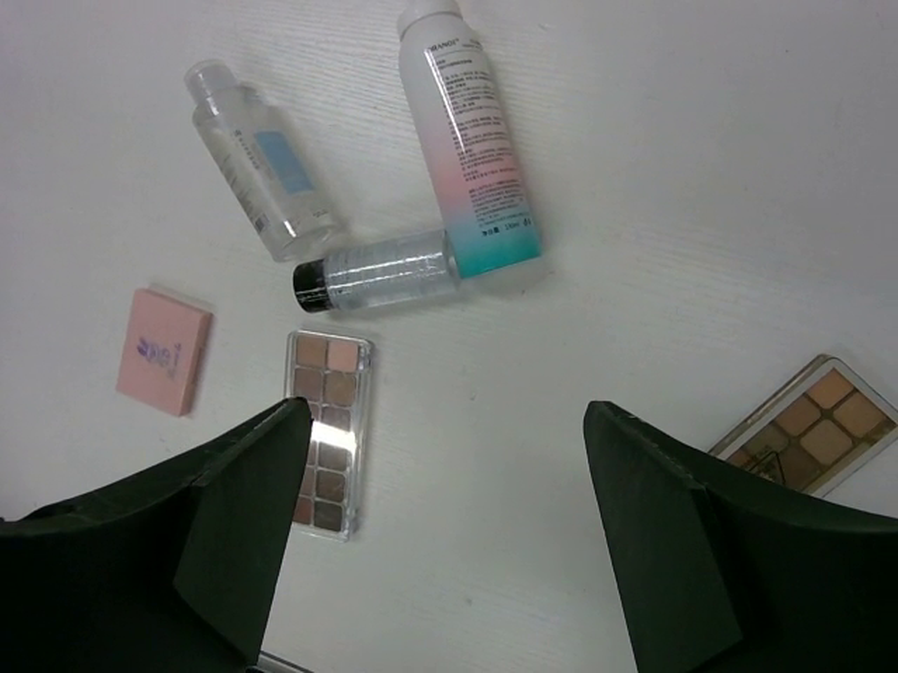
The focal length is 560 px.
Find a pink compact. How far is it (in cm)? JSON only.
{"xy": [164, 351], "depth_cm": 35.8}
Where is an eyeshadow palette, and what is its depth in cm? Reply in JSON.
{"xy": [330, 432], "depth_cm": 34.4}
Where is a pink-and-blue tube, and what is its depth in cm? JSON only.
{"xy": [466, 139], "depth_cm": 26.5}
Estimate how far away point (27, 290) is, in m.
0.387
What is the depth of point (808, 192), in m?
0.271
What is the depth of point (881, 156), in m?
0.263
